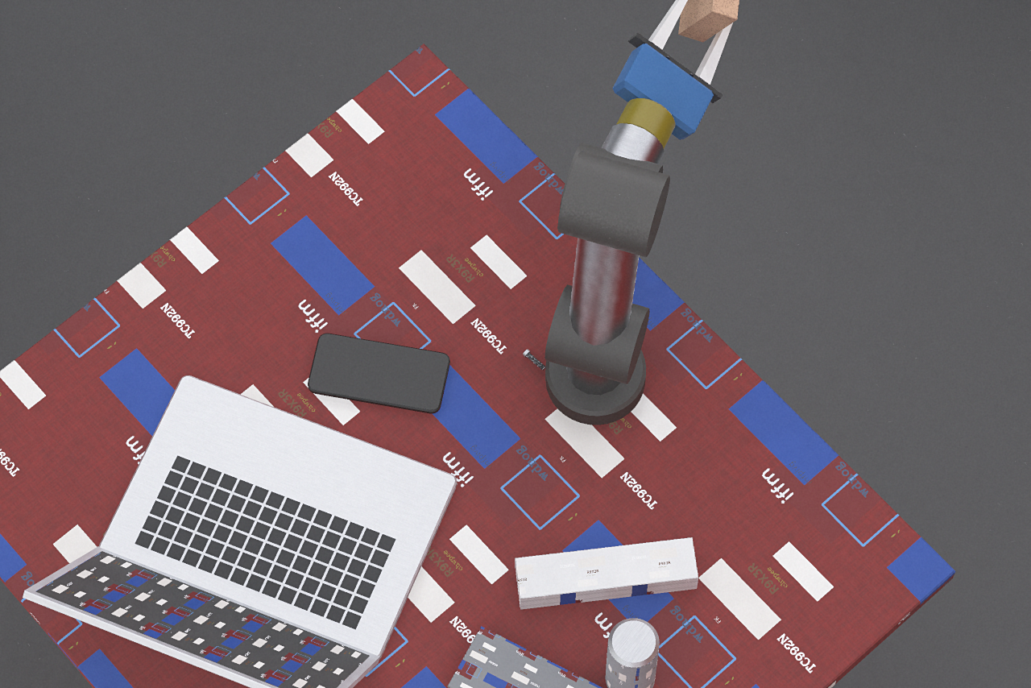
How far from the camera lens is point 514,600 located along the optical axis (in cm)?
297.5

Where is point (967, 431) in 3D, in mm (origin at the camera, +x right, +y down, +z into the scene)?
(643, 124, 3892)

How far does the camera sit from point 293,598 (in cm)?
296.4

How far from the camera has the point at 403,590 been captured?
296.8 centimetres

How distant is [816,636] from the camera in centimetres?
295.5

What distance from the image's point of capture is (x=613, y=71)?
13.548ft

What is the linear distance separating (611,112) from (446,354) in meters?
1.09

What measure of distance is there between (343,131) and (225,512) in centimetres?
49.2

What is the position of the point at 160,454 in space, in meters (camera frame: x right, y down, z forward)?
(-0.393, 0.123, 3.033)

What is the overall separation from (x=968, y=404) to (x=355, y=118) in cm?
114.2

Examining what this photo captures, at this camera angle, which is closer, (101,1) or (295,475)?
(295,475)

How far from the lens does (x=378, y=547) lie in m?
2.99

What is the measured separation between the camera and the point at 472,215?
3.16 meters

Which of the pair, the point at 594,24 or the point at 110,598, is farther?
the point at 594,24

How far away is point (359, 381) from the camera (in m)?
3.07

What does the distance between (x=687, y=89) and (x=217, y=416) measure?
0.64m

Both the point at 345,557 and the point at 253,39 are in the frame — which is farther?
the point at 253,39
